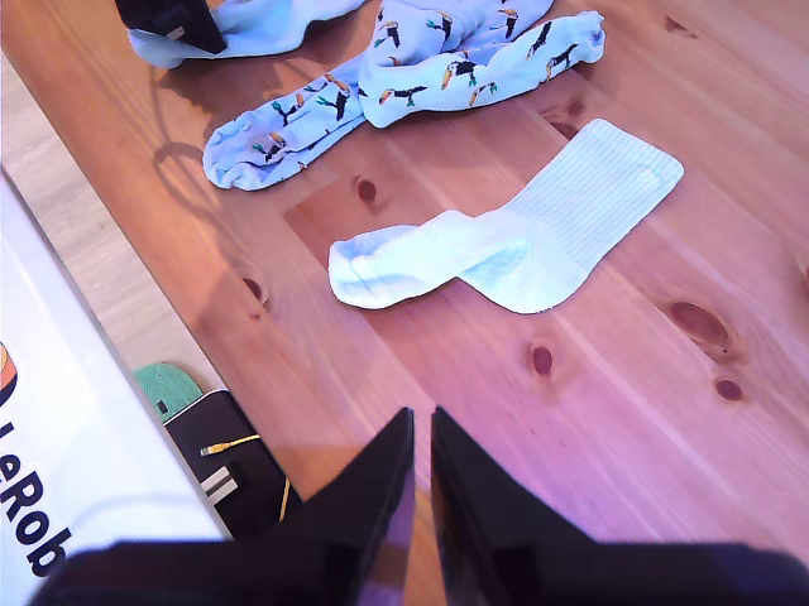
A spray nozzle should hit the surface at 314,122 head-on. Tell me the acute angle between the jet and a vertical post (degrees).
13°
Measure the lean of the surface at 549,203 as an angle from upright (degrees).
82°
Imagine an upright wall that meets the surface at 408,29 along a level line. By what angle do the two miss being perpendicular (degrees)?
20°
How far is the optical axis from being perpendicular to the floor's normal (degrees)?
66°
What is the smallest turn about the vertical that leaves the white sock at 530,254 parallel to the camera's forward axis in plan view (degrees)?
66°
